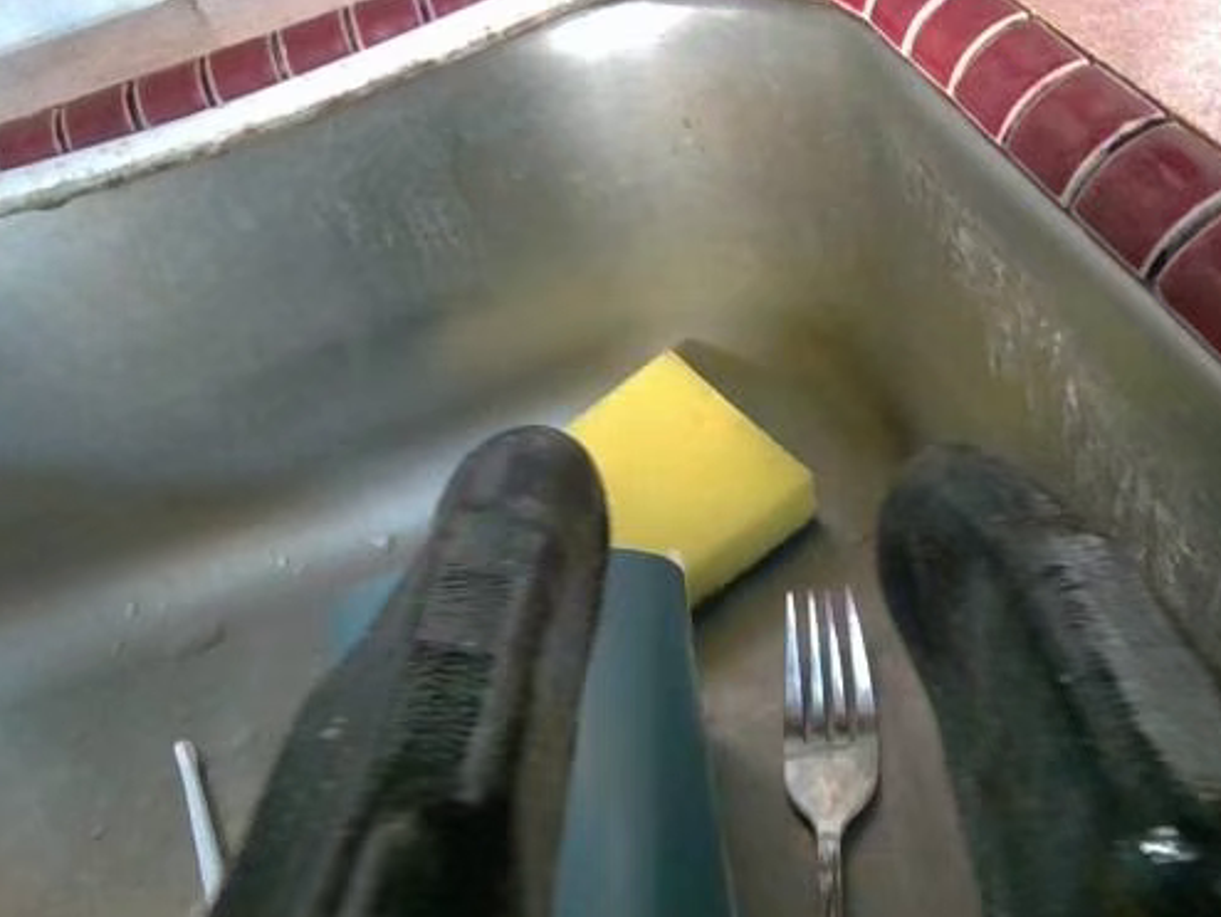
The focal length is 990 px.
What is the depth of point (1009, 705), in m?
0.073
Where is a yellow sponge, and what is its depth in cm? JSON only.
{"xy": [690, 468], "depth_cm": 27.9}
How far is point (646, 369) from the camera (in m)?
0.305
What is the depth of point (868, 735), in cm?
23.7
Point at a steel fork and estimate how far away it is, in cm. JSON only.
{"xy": [826, 740], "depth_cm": 23.9}
